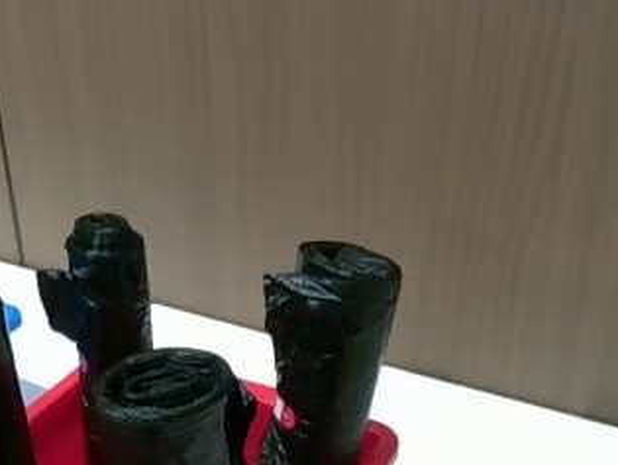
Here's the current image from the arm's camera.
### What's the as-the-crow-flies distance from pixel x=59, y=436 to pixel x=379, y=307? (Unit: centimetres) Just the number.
19.0

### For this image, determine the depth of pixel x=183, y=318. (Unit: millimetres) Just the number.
616

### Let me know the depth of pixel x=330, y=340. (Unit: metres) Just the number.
0.322

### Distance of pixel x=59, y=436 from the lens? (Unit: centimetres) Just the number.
38.9

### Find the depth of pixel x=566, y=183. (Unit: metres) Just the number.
0.466

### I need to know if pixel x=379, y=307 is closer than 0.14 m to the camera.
no

